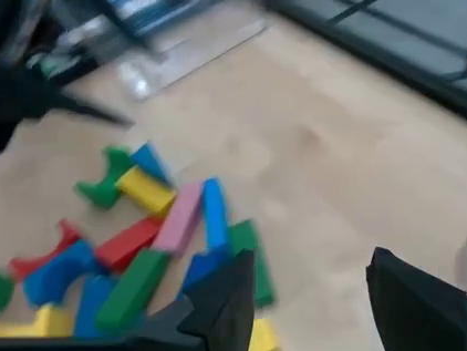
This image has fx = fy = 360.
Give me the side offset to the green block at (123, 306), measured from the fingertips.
left by 132 mm
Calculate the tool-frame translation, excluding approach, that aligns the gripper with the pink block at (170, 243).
left by 110 mm; down by 91 mm
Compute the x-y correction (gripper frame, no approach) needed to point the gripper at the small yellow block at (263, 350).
left by 24 mm; down by 126 mm
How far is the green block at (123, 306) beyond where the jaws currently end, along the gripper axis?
about 130 mm
